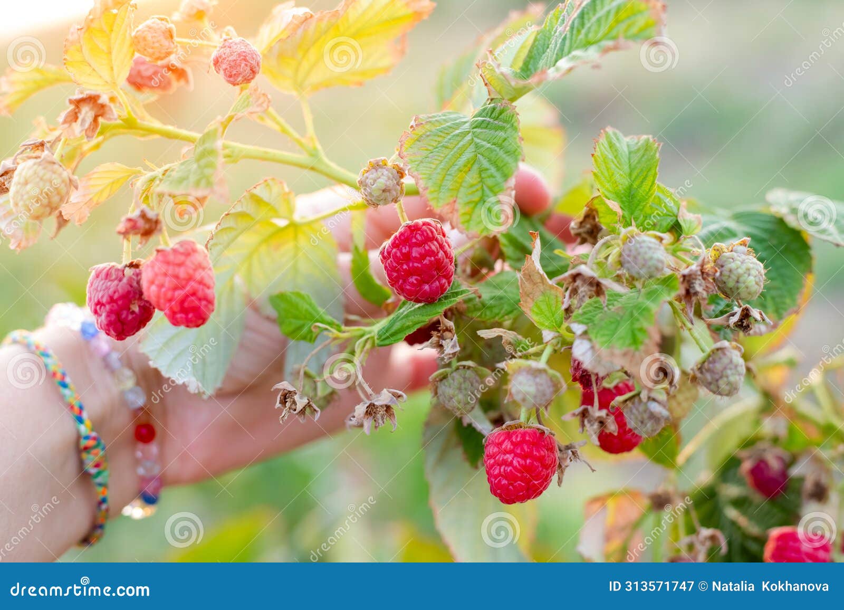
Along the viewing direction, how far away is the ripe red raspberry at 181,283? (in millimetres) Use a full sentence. In camera coordinates, the ripe red raspberry at 181,283 has a depth of 255mm.
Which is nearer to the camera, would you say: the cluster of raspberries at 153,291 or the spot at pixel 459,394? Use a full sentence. In this photo, of the cluster of raspberries at 153,291 and the spot at pixel 459,394, the one closer to the camera is the cluster of raspberries at 153,291.
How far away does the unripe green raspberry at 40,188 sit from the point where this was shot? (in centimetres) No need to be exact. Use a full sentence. Looking through the camera, the unripe green raspberry at 40,188 is about 26cm away.
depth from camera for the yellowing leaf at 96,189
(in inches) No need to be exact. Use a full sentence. The depth of the yellowing leaf at 96,189 is 11in.
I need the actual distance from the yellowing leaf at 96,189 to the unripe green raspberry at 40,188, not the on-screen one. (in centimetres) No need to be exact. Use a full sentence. Between the yellowing leaf at 96,189 and the unripe green raspberry at 40,188, the distance is 3cm.
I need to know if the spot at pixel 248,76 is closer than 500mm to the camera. Yes
